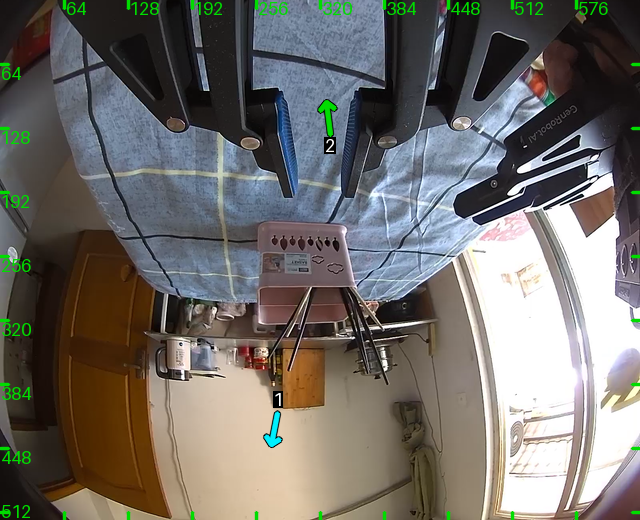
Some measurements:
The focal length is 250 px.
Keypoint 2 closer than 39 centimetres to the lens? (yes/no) Yes.
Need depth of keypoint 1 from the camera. 129.0 centimetres.
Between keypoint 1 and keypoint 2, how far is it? 186.7 centimetres.
